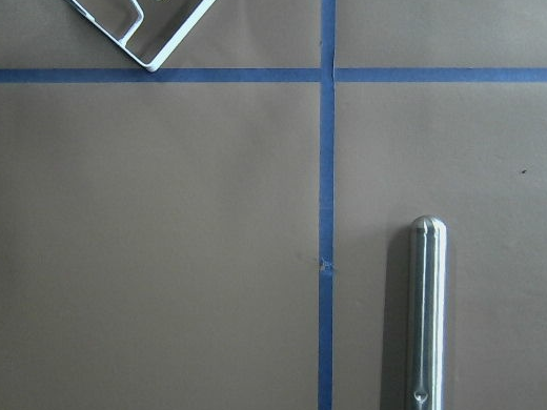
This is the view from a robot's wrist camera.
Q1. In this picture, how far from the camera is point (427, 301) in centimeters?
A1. 33.1 centimetres.

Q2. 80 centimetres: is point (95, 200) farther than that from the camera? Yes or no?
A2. No.

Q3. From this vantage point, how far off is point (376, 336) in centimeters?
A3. 34.5 centimetres.

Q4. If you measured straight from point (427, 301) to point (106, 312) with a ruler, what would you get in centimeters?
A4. 22.1 centimetres.

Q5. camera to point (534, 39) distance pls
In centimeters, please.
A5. 34.5 centimetres.

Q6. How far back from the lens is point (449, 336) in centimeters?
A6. 34.6 centimetres.

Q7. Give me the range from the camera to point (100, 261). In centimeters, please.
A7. 34.1 centimetres.

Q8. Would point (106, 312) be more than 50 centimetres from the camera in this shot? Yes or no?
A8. No.

